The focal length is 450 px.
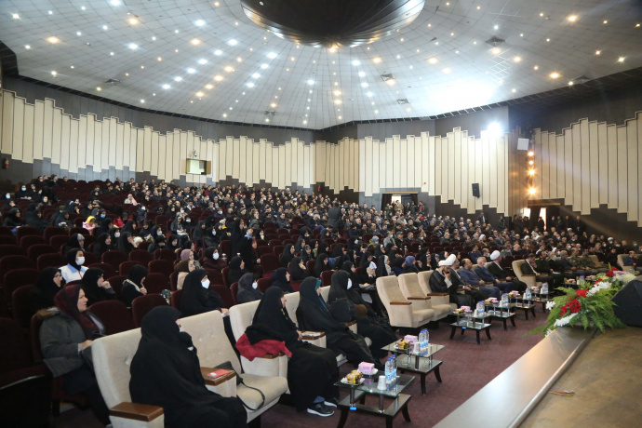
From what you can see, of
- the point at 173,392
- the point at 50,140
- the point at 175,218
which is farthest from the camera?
the point at 50,140

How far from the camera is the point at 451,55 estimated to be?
14914mm

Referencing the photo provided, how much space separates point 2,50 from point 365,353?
15055 millimetres

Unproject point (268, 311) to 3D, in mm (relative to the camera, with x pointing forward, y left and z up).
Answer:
(4230, 496, -917)

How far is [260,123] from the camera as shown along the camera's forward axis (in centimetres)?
2381

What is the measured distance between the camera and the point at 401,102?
20.2 meters

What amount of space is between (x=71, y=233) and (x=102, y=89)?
39.3ft

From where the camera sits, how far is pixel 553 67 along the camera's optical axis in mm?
15281

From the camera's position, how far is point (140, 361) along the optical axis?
290cm

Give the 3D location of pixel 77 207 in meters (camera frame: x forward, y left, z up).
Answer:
(10.78, 5.85, 0.17)

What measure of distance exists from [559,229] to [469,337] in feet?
46.7

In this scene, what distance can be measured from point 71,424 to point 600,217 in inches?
771

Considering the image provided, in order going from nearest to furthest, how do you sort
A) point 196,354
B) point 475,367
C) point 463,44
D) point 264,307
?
point 196,354, point 264,307, point 475,367, point 463,44

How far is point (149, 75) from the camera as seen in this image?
54.6 feet

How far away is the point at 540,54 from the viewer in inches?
564

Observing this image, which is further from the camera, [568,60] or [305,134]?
[305,134]

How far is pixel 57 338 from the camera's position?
10.8ft

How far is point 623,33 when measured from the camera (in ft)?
41.3

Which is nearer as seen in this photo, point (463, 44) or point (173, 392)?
point (173, 392)

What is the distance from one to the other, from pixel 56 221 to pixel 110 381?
7.54m

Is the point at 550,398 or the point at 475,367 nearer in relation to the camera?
the point at 550,398

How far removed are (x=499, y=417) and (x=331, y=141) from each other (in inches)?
930

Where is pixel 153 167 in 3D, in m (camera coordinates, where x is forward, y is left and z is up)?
(20.98, 7.81, 2.20)
